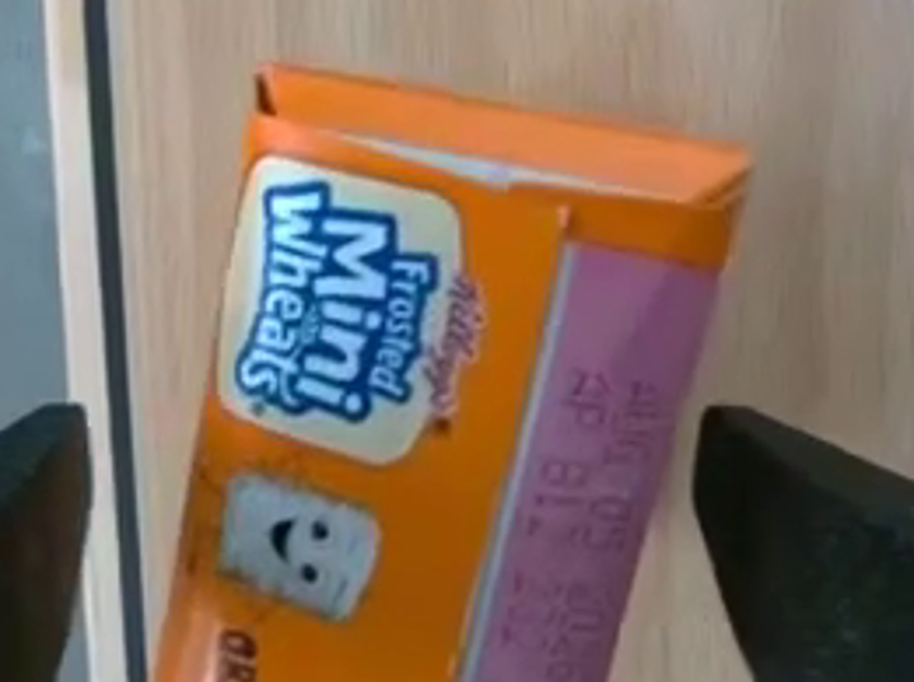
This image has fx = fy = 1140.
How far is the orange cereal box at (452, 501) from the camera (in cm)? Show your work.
Actual size ≈ 3.7 cm
Edges: (194, 454), (642, 536)
Size in the image = √((642 - 194)² + (536 - 454)²) = 455 px
Distance from the camera = focal length · actual size / size in the image = 1140 · 3.7 / 455 = 9.3 cm
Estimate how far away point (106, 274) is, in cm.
24.5
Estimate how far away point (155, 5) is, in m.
0.228
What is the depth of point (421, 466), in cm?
8.9
